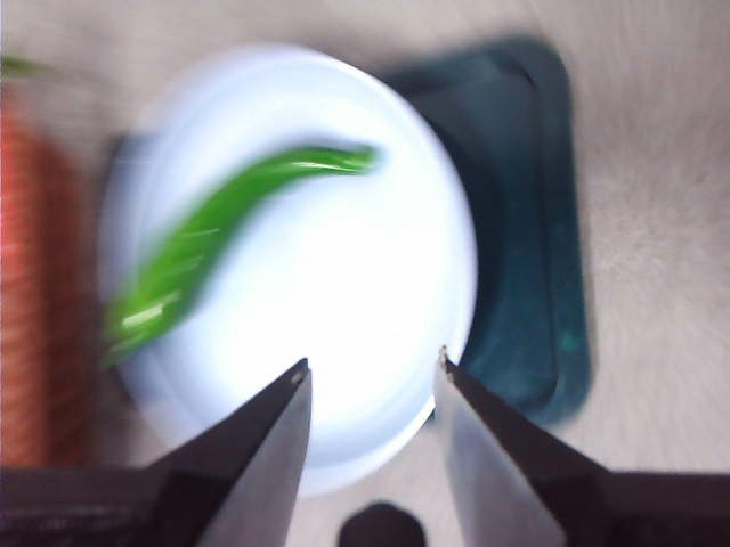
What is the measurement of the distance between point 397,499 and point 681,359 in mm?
140

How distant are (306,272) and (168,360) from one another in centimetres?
9.6

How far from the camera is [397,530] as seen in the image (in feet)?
0.808

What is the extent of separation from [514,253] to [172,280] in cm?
16.6

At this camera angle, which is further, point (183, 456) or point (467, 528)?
point (467, 528)

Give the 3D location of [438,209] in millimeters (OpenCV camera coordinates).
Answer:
(27, -26, 214)

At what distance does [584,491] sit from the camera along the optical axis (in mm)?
61

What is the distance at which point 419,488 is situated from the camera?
24.3 centimetres

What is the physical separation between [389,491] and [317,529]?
0.162 feet

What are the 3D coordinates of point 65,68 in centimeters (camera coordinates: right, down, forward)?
(-20.2, -13.3, 33.7)

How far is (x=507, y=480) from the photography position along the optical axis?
3.28 inches

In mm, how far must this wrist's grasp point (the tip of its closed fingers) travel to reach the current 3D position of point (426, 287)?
95

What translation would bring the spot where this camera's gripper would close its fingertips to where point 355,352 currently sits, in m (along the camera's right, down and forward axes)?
(-0.009, 0.013, 0.113)

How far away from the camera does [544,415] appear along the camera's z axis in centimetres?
20.9

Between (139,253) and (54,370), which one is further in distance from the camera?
(54,370)

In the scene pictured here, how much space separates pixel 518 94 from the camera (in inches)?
8.21

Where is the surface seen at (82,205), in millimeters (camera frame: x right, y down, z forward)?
(-189, -43, 336)

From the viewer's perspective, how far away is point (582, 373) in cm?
20.1

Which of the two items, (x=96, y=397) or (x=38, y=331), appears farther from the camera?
(x=96, y=397)

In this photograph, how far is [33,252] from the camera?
0.290 m

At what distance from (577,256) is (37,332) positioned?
0.932ft

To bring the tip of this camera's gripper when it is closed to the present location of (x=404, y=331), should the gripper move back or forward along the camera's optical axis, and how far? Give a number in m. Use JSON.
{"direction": "forward", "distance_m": 0.099}

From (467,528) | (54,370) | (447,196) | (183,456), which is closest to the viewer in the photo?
(183,456)

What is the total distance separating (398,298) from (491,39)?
116 millimetres

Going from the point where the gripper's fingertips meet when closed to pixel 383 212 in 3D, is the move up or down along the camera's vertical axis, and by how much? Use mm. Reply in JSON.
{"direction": "up", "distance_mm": 53}

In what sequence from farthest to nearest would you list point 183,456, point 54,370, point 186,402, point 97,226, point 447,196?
point 97,226, point 54,370, point 186,402, point 447,196, point 183,456

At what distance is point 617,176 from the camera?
0.647 ft
